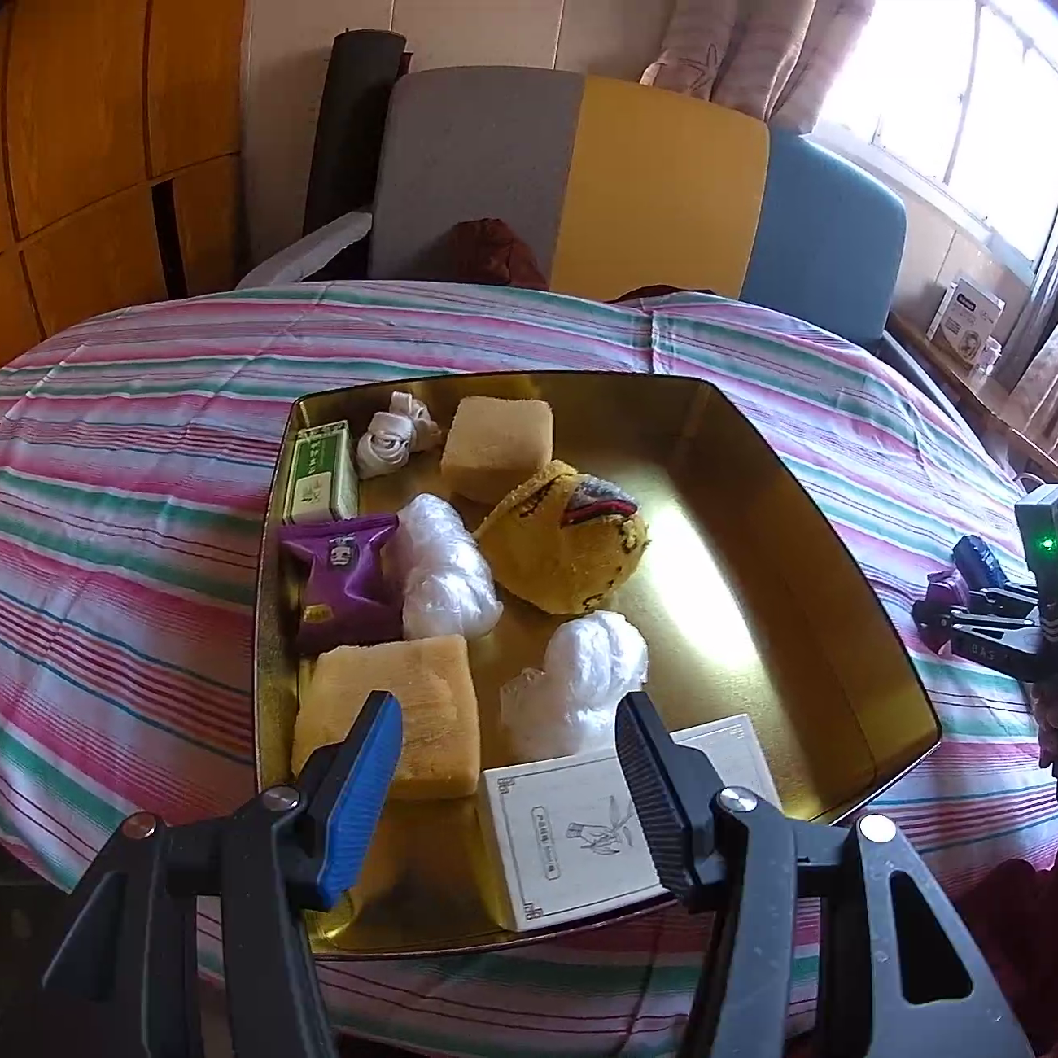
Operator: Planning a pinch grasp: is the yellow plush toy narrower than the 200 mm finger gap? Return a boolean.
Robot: True
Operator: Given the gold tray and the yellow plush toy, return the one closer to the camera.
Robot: yellow plush toy
